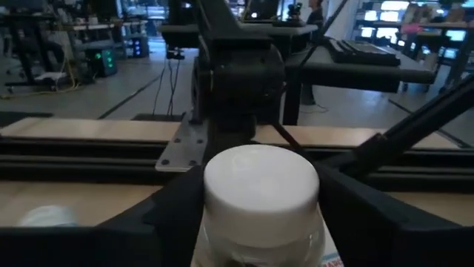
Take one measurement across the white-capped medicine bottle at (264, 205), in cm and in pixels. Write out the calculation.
True span: about 4.3 cm
Edge pixels: (204, 205), (317, 205)
Span in pixels = 317 - 204 = 113 px
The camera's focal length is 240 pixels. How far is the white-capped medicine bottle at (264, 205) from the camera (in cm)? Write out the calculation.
Depth = focal length * true span / span in pixels = 240 * 4.3 / 113 = 9.1 cm
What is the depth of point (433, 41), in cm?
333.0
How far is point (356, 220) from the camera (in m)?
0.074
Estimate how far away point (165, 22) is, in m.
0.788
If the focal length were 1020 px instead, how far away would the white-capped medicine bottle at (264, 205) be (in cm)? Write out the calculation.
Depth = focal length * true span / span in pixels = 1020 * 4.3 / 113 = 38.8 cm
